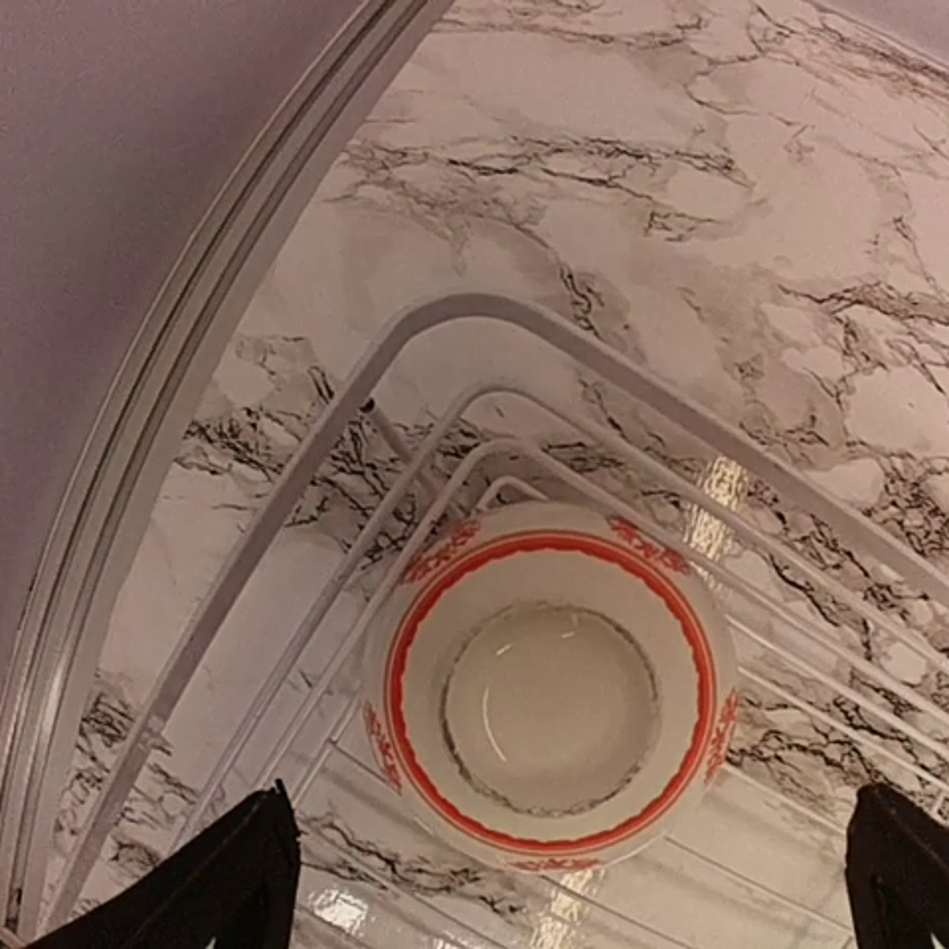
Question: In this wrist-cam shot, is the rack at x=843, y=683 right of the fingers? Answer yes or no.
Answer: yes

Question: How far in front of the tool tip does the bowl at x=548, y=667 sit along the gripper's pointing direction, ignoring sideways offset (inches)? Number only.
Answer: 2

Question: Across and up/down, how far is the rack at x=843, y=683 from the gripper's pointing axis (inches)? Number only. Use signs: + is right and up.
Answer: (4, -3)

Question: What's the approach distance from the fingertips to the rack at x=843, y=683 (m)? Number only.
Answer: 0.11

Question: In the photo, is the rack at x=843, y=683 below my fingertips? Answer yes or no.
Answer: no

